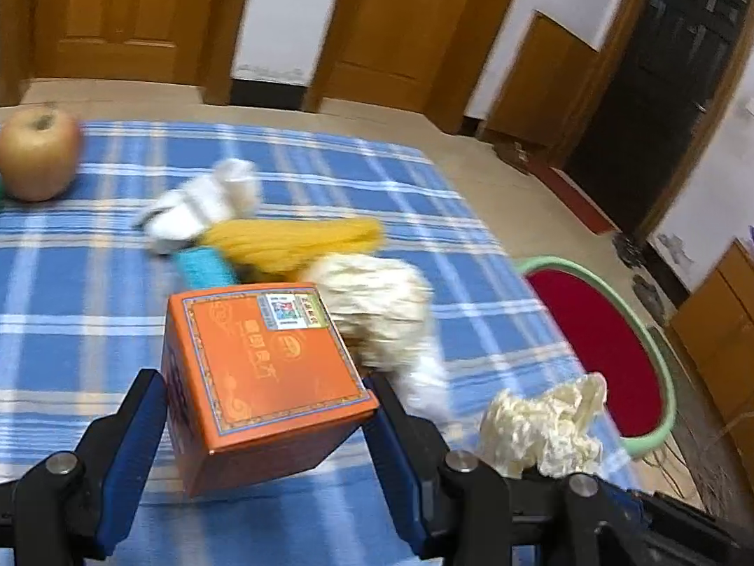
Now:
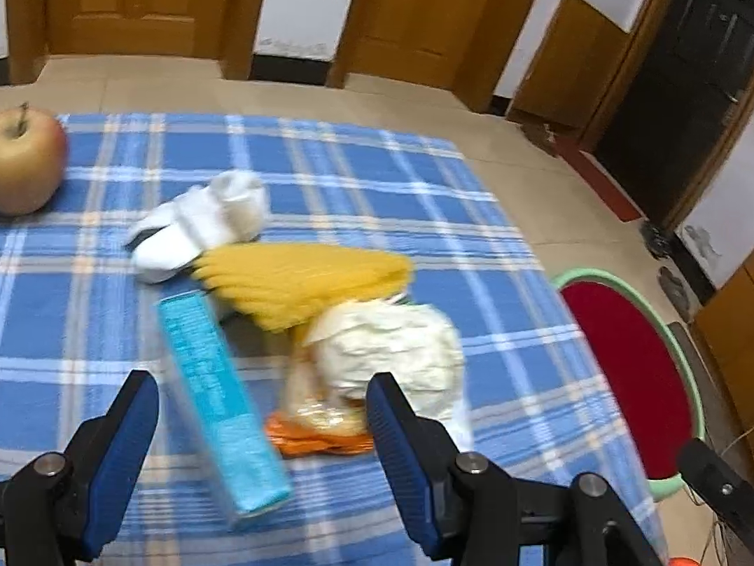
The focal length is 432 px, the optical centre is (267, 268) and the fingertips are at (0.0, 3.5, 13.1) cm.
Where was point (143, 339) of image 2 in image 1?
[157, 299]
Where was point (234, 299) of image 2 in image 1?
[238, 254]
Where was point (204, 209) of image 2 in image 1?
[208, 191]
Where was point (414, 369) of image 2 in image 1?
[389, 301]
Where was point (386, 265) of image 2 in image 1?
[364, 226]
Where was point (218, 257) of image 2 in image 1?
[222, 227]
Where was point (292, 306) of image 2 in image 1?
[287, 254]
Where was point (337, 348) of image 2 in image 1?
[325, 287]
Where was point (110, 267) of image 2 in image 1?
[124, 242]
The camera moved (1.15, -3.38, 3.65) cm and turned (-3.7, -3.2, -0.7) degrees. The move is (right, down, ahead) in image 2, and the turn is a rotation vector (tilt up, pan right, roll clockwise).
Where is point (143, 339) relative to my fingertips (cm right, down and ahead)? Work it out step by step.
Match in image 1: (157, 299)
Lens distortion: small
Corrected for the turn = (157, 299) rotated by (3.7, 3.2, 0.7) degrees = (182, 270)
Shift in y = 270 - 339 = -69 px
Pixels from centre = 270 - 268 = 2 px
Depth = (focal length * move down - pixels from centre * move ahead) / shift = (432 * (-3.38) - 2 * 3.65) / (-69) = (-1460.16 - 7.3) / (-69) = -1467.46 / (-69) = 21.3 cm
Right of the camera: about -6.3 cm
Down from the camera: about 3.6 cm
Offset = (right, down, depth) - fingertips = (-6.3, 3.6, 21.3) - (0.0, 3.5, 13.1) = (-6.3, 0.1, 8.2) cm
Between the fingers? no
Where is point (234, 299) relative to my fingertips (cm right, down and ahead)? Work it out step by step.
Match in image 1: (238, 254)
Lens distortion: small
Corrected for the turn = (238, 254) rotated by (3.7, 3.2, 0.7) degrees = (262, 226)
Shift in y = 226 - 299 = -73 px
Pixels from centre = 226 - 268 = -42 px
Depth = (focal length * move down - pixels from centre * move ahead) / shift = (432 * (-3.38) - (-42) * 3.65) / (-73) = (-1460.16 - (-153.3)) / (-73) = -1306.86 / (-73) = 17.9 cm
Right of the camera = (x - centre x) * depth / focal length = (234 - 267) * 17.9 / 432 = -1.4 cm
Down from the camera = (y - centre y) * depth / focal length = (299 - 268) * 17.9 / 432 = 1.3 cm
Offset = (right, down, depth) - fingertips = (-1.4, 1.3, 17.9) - (0.0, 3.5, 13.1) = (-1.4, -2.2, 4.8) cm
Between the fingers? no
